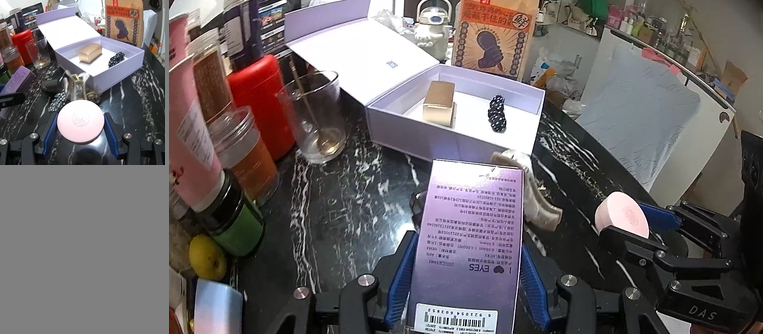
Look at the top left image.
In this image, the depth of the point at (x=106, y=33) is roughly 42.4 cm.
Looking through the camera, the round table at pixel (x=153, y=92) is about 23.7 cm away.
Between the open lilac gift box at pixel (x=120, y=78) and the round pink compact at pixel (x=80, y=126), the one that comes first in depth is the round pink compact.
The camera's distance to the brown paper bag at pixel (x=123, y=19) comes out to 34.4 cm.
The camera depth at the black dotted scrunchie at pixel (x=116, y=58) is 34.0 cm.
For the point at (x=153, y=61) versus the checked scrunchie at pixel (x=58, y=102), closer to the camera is the checked scrunchie at pixel (x=58, y=102).
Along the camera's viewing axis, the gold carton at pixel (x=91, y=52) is 35.8 cm out.
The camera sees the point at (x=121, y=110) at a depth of 21.6 cm.
